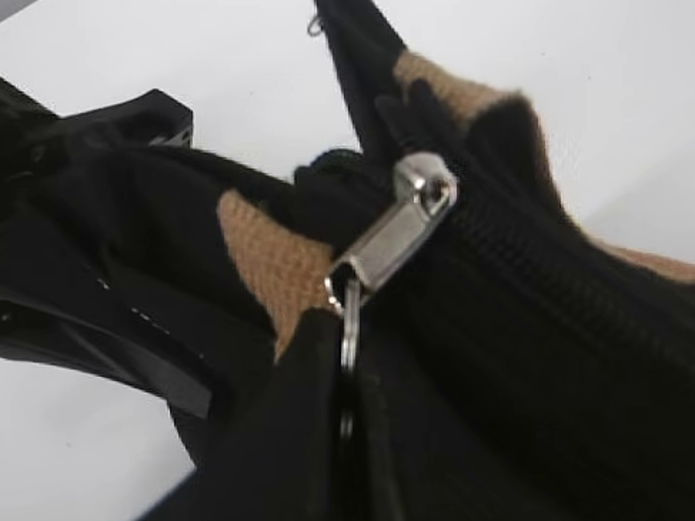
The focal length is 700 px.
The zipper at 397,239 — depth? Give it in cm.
The distance between the camera and the zipper at 397,239 comes out to 10.4cm.

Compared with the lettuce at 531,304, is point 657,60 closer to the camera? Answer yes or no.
The camera can't see the lettuce from here.

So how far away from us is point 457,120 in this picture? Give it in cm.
Seen from the camera, point 457,120 lies at a depth of 12.4cm.

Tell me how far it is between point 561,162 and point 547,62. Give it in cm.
The direct distance between point 561,162 and point 547,62 works out to 7.4cm.

